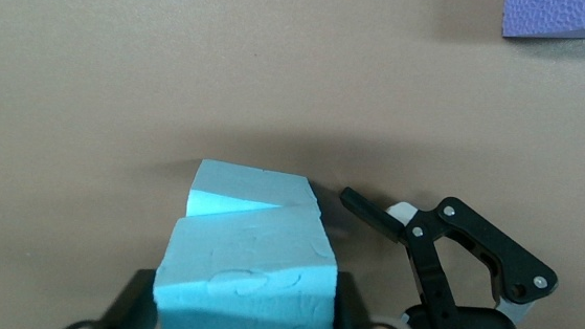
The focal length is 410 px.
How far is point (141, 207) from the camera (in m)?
0.24
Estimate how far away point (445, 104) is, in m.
0.24
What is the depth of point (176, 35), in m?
0.23
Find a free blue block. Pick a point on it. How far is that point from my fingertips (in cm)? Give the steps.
Where the fingertips would meet: pixel (244, 289), depth ~ 16.4 cm
Free blue block: pixel (244, 290), depth ~ 12.3 cm
Ahead = object depth - fingertip depth = 12.3 - 16.4 = -4.1 cm
Right of the fingertips ~ 0.2 cm
Down from the fingertips ~ -1.5 cm
Total distance = sqrt(ahead**2 + right**2 + down**2) = sqrt((-4.1)**2 + 0.2**2 + (-1.5)**2) = 4.4 cm
